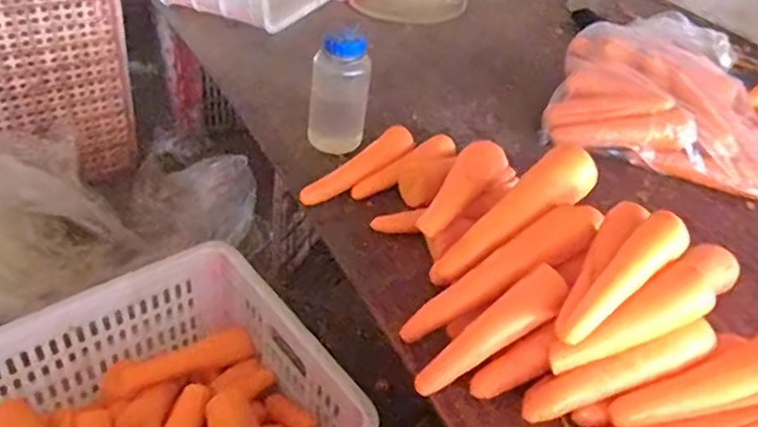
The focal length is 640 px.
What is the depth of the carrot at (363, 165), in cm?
86.9
